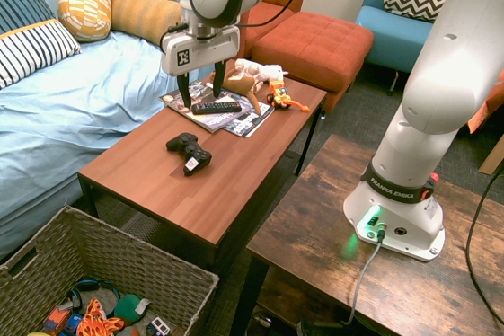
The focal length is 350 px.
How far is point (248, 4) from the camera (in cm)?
61.9
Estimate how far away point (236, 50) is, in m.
0.830
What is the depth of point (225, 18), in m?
0.591
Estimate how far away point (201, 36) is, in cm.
73.7
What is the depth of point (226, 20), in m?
0.595
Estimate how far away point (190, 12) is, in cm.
69.5
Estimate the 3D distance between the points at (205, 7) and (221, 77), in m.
0.278
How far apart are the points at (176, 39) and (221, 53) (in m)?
0.131
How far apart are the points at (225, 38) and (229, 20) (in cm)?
20.3
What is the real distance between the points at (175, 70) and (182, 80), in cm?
4.5
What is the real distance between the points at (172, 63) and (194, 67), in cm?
6.1
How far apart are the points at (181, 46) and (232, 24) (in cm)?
12.9
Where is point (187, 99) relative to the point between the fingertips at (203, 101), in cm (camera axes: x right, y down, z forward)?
-3.6, 0.8, -4.6
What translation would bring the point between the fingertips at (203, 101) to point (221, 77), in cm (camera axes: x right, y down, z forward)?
4.4, -5.1, -1.9
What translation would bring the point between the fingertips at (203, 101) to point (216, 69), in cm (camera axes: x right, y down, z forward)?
3.3, -6.5, -3.5
